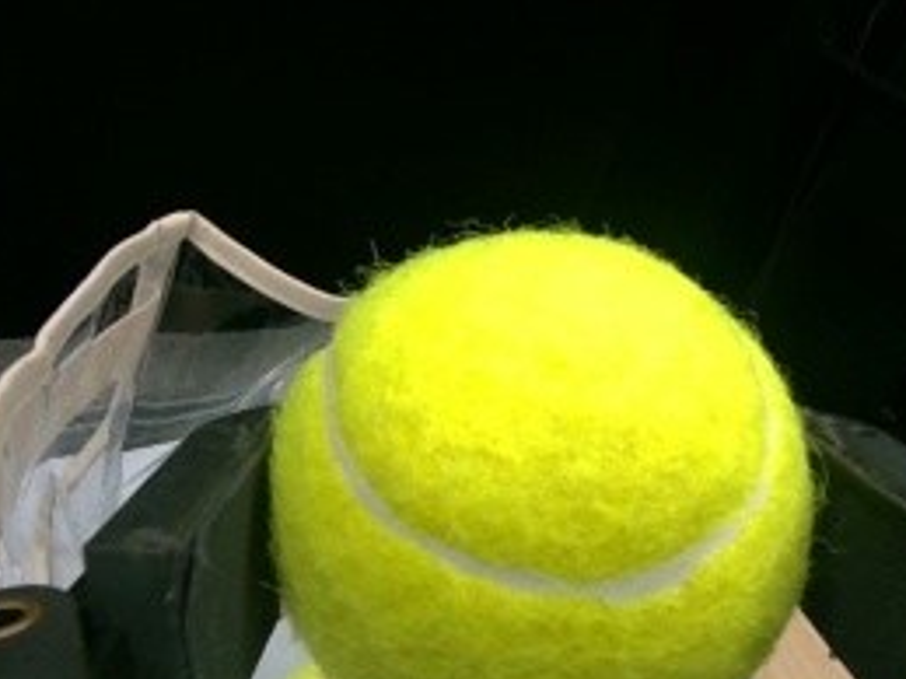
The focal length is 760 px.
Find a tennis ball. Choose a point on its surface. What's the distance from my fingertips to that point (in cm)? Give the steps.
Where the fingertips would meet: pixel (527, 470), depth ≈ 11.2 cm
Tennis ball: pixel (543, 484), depth ≈ 5.6 cm
Ahead = object depth − fingertip depth = 5.6 − 11.2 = -5.6 cm
Right of the fingertips ≈ -0.3 cm
Down from the fingertips ≈ -0.3 cm
Distance = √(ahead² + right² + down²) = √((-5.6)² + (-0.3)² + (-0.3)²) = 5.6 cm
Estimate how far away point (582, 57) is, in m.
1.198
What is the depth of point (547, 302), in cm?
6.2
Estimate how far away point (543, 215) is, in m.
1.403
